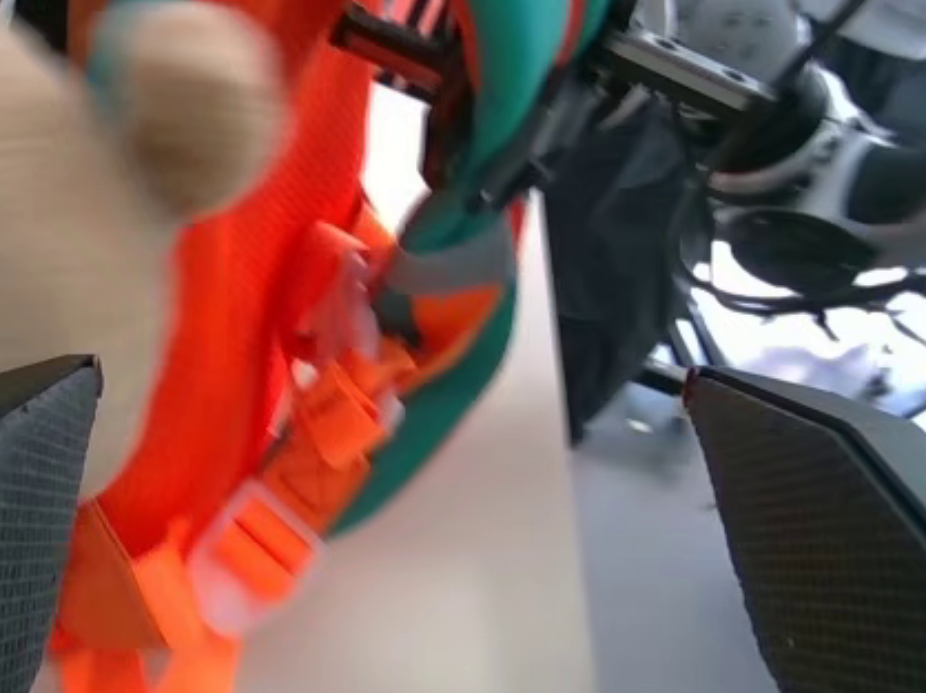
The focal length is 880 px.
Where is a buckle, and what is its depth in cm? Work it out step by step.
Pixel: (258, 552)
Edge pixels: (207, 530), (286, 598)
Size in the image = √((286 - 207)² + (598 - 530)²) = 104 px
Physical size ≈ 3.1 cm
Depth = focal length · physical size / size in the image = 880 · 3.1 / 104 = 26.2 cm
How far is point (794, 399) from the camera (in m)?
0.08
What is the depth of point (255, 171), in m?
0.13
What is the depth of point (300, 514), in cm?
26.3
